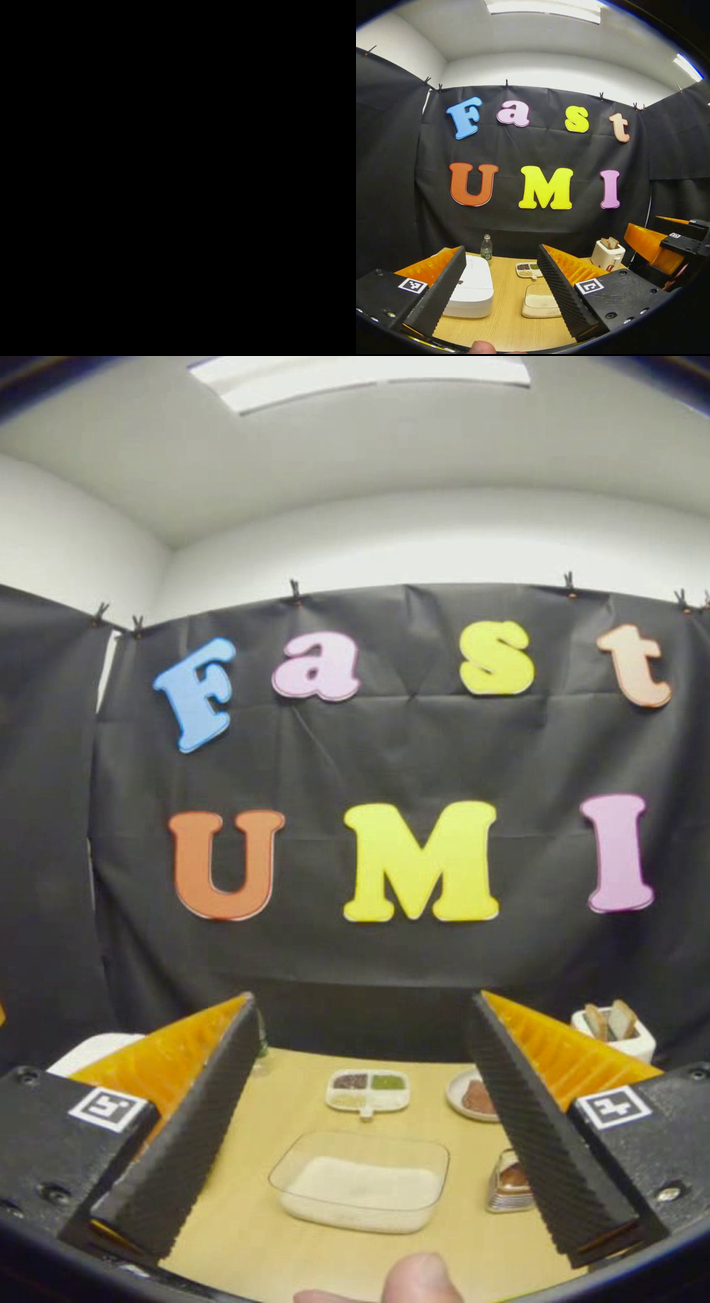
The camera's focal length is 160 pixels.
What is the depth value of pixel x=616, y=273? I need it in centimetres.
6.9cm
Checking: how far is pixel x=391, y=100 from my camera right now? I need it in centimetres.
51.8cm
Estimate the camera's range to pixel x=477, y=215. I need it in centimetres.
88.5cm
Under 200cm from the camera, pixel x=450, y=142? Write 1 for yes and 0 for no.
1
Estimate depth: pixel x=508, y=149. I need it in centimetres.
94.7cm
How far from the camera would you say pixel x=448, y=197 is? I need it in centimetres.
86.7cm
